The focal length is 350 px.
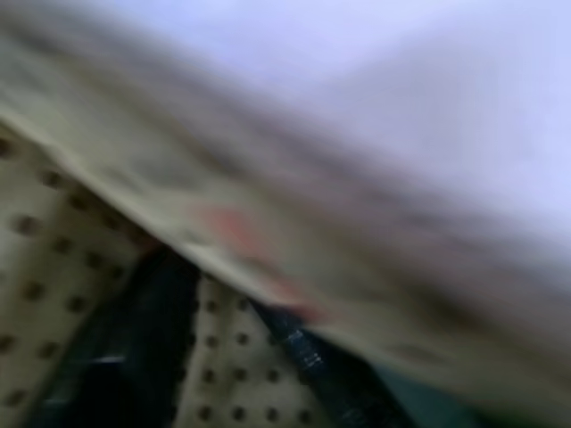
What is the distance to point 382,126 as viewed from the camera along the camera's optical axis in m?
0.070

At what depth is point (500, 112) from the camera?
7.2cm

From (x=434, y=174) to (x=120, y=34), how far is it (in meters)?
0.062

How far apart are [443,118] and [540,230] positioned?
0.091ft

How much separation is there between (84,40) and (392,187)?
58mm

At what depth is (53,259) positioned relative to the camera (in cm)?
7.3

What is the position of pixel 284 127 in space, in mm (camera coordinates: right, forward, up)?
(1, 63, 15)

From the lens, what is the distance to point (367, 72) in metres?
0.074

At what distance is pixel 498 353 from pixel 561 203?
31 mm

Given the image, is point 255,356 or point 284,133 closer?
point 284,133

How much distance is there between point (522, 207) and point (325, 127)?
40mm

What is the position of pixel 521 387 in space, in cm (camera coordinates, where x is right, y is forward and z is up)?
(4.5, 6.5, -3.3)

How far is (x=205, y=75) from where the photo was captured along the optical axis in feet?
0.209

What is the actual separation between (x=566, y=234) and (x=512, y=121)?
0.025m

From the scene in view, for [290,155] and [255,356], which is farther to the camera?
[255,356]

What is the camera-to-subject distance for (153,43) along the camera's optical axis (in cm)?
6.3

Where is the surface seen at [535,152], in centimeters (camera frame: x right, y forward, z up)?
(5.1, 6.9, 1.2)

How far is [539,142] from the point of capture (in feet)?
0.229

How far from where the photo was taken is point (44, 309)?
2.76 inches

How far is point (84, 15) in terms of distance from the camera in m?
0.060
